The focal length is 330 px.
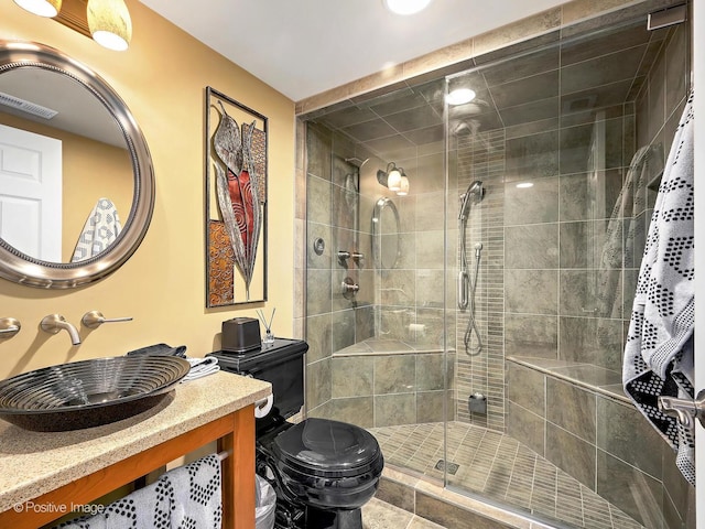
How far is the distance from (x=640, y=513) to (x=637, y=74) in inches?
87.8

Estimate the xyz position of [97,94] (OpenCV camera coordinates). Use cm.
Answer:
(-99, -66, 129)

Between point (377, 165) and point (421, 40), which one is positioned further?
point (377, 165)

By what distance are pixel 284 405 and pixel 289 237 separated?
1.05 meters

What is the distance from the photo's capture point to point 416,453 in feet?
7.29

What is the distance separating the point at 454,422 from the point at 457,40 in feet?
7.96

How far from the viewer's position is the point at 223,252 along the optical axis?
179 centimetres

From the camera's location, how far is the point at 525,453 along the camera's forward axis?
7.23 feet

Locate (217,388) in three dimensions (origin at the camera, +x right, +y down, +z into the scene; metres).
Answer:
(-0.45, 0.41, 1.11)

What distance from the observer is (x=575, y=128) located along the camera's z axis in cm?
207

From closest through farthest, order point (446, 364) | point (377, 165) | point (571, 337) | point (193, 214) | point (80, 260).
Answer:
point (80, 260) < point (193, 214) < point (571, 337) < point (446, 364) < point (377, 165)

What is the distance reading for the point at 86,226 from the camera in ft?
4.17

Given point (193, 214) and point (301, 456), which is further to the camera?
point (193, 214)

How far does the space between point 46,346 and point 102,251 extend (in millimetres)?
375

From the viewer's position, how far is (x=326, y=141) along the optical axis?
2.56 metres

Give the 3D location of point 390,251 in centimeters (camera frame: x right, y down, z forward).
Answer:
(35, -12, 310)

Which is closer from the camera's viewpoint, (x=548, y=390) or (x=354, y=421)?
(x=548, y=390)

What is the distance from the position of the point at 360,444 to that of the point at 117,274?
123 centimetres

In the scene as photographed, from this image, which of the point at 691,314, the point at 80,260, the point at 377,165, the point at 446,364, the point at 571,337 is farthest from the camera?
the point at 377,165

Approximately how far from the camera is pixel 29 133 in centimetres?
114

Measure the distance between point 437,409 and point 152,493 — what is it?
7.05 feet

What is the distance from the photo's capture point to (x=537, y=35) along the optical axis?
1578 mm

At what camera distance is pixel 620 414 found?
1.69m
